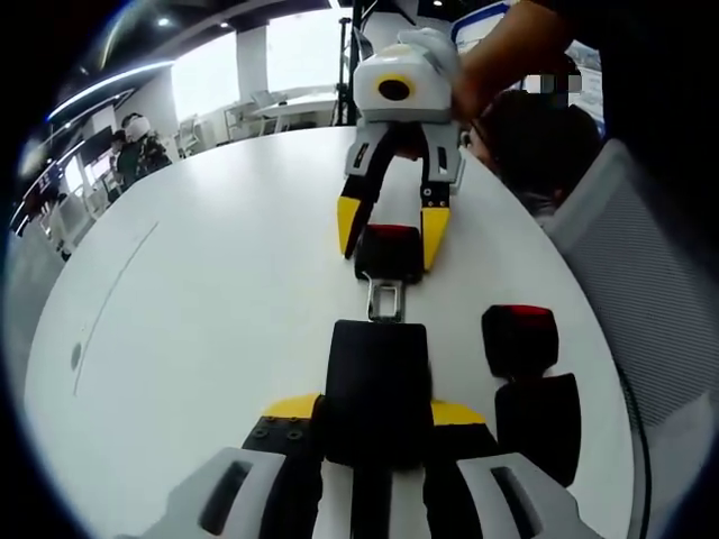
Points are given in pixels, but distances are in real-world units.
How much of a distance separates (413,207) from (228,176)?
0.331 meters

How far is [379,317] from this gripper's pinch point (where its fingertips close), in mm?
60

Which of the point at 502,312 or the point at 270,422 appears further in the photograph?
the point at 502,312

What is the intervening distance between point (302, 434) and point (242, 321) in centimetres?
11.5

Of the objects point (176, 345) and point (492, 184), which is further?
point (492, 184)

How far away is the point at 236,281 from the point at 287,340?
7.9 cm

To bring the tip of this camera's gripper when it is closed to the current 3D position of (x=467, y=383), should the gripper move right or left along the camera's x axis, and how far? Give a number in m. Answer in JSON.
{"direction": "right", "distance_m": 0.058}

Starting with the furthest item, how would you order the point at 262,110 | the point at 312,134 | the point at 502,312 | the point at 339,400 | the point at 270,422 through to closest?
the point at 262,110 > the point at 312,134 > the point at 502,312 > the point at 339,400 > the point at 270,422

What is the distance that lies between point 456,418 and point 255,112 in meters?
2.268

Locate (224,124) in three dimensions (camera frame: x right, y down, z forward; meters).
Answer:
(-2.740, -3.045, 3.064)

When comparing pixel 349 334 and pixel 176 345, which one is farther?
pixel 176 345

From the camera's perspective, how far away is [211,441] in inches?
3.88

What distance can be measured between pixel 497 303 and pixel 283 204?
0.816ft

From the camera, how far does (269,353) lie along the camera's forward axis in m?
0.142

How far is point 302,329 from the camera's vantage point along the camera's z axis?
155 mm

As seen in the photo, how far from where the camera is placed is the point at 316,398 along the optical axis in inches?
3.82

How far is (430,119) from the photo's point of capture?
162 millimetres

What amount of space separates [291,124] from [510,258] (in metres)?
2.287

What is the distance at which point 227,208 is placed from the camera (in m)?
0.263

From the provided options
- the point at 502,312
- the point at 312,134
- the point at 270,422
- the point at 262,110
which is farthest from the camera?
the point at 262,110

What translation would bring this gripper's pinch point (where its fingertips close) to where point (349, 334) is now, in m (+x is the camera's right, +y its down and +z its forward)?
(-0.013, -0.034, 0.001)

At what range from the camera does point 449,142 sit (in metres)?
0.164

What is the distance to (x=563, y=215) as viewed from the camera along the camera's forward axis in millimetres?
224

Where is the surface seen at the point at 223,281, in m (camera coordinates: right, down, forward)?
(-0.129, -0.004, 0.181)

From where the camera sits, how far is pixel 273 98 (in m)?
1.696

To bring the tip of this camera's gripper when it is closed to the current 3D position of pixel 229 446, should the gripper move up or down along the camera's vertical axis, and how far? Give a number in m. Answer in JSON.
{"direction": "down", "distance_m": 0.037}

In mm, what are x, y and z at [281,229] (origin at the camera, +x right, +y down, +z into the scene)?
(-90, -57, 226)
